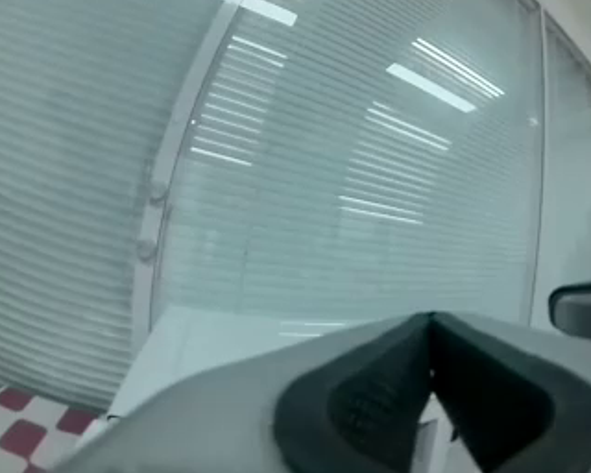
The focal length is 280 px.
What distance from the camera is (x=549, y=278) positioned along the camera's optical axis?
2.863 feet

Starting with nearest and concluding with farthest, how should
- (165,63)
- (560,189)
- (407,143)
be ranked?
(165,63) → (407,143) → (560,189)

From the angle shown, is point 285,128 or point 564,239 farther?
point 564,239

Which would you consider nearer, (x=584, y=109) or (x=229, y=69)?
(x=229, y=69)

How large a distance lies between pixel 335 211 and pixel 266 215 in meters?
0.147

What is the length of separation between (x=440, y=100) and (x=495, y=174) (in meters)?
0.334

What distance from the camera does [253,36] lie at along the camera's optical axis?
532 millimetres

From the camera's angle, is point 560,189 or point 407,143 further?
point 560,189

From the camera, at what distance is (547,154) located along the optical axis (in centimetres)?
81.3

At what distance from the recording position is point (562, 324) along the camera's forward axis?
0.111 m

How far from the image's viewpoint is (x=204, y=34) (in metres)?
0.506

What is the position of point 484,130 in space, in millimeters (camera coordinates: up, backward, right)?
(344, -719, 603)

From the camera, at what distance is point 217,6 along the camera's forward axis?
0.503m

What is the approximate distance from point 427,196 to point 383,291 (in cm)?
27.8

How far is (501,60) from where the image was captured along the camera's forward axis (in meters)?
0.717

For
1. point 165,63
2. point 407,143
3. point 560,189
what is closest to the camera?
point 165,63

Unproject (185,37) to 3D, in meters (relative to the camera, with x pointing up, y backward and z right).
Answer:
(0.374, -0.504, -0.252)

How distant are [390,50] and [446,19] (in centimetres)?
30.9

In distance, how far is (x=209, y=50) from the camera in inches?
20.21

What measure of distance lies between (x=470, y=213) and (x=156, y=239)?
0.795 m

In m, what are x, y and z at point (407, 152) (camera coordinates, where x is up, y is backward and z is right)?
(0.216, -0.657, 0.279)

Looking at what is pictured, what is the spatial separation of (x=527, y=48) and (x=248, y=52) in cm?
120.4

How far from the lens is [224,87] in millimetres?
535
